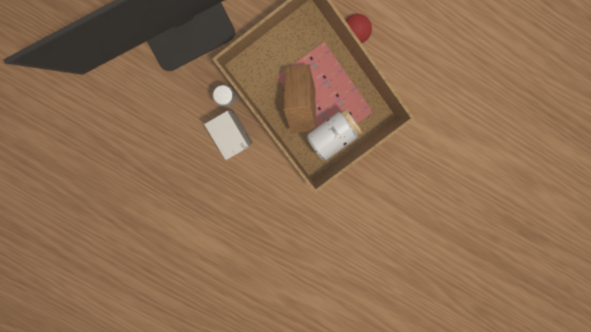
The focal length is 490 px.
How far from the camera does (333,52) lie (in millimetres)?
1318

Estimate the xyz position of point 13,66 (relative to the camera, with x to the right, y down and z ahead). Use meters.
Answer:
(-0.740, -0.261, 1.311)

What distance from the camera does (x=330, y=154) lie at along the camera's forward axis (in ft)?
3.919

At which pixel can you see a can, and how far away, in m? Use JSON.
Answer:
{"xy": [225, 95], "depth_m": 1.198}

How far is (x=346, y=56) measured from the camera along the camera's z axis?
1320 millimetres

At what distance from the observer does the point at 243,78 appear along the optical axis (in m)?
1.322

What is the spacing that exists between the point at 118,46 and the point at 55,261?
2.105 feet

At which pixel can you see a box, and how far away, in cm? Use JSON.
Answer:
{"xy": [228, 133], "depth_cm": 118.3}

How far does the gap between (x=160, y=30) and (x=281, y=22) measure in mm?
311

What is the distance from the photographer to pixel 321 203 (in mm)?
1372

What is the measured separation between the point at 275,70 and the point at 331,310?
697 mm

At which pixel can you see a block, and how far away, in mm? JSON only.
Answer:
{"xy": [300, 98], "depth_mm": 1174}

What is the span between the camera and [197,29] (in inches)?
51.09

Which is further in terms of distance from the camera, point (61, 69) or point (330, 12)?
point (330, 12)

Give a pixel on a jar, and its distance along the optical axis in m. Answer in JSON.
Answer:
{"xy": [334, 134], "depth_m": 1.171}

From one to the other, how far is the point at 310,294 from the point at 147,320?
0.472m

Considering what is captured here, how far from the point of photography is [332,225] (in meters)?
1.380

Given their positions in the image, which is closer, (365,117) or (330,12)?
(330,12)

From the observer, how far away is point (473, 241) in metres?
1.394

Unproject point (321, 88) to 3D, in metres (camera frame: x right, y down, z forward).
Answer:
(0.069, -0.208, 1.319)

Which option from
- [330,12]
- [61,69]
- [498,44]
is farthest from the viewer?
[498,44]
